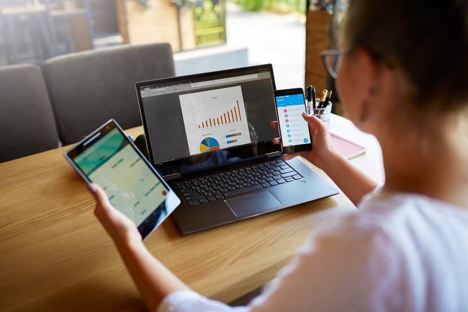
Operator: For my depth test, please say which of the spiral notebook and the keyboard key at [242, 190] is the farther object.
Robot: the spiral notebook
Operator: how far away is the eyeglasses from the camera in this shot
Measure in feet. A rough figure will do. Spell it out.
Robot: four feet
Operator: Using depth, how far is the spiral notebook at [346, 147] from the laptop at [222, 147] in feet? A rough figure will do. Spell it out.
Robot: one foot
